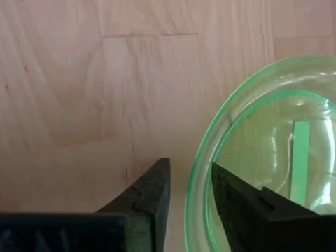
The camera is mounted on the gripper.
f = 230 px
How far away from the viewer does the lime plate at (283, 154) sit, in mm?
The lime plate at (283, 154) sits about 131 millimetres away.

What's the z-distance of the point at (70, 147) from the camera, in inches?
That's 3.7 inches.

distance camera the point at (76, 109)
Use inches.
About 3.7 inches.

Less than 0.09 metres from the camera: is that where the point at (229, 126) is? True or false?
false

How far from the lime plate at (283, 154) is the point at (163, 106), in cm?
It's about 7.7 centimetres.

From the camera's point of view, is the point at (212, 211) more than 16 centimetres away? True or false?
false

